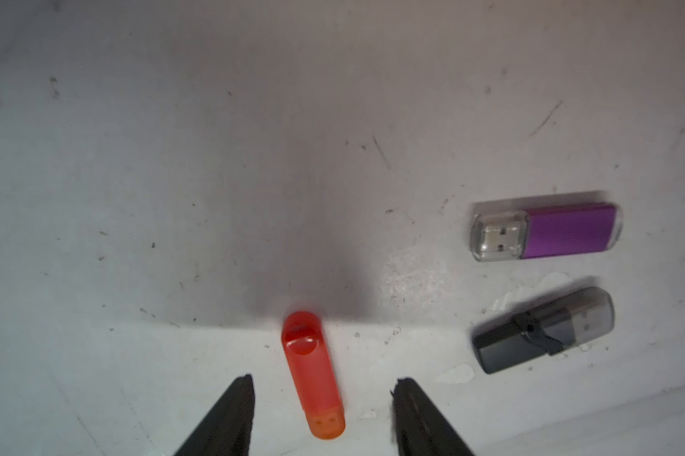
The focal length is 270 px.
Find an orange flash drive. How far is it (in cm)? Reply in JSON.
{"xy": [310, 374], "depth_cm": 11.5}
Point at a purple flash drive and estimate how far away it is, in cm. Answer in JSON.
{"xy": [554, 231], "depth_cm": 9.6}
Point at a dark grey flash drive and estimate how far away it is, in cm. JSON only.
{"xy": [542, 332], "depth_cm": 10.8}
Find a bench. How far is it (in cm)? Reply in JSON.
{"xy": [113, 210], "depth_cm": 9.7}
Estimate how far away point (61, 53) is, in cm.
8.1
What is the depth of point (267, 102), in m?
0.09
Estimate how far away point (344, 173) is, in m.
0.09
